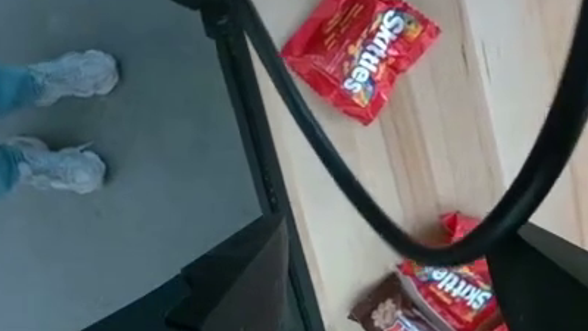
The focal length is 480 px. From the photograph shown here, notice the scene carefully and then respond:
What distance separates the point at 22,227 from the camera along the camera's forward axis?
1.340 meters

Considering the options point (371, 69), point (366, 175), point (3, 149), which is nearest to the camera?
point (371, 69)

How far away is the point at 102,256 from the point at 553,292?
1.364 metres

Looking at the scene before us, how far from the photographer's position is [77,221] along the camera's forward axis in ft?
4.291

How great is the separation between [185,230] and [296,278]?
0.961 metres

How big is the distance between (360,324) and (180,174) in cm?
98.1

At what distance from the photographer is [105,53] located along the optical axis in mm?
1217

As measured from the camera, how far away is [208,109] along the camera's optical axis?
3.930 ft

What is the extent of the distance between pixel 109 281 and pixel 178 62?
60.0cm

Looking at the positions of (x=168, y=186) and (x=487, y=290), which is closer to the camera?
(x=487, y=290)

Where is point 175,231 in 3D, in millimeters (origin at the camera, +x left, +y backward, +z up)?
(294, -1260, -167)

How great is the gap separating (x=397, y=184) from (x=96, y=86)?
1.064m

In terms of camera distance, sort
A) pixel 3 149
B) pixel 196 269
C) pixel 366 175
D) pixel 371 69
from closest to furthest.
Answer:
pixel 196 269 → pixel 371 69 → pixel 366 175 → pixel 3 149

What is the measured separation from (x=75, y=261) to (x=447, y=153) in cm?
124.7

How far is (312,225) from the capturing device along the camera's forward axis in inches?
12.84

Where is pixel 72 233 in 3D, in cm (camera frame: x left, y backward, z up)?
(56.5, -131.5, -17.4)

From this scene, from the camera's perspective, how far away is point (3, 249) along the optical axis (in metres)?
1.359

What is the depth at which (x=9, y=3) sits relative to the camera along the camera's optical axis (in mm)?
1261

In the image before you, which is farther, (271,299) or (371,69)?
(371,69)

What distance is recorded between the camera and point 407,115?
30.3 cm

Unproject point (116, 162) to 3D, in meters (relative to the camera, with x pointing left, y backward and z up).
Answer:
(0.439, -1.265, 0.008)

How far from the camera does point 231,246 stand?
0.088 metres
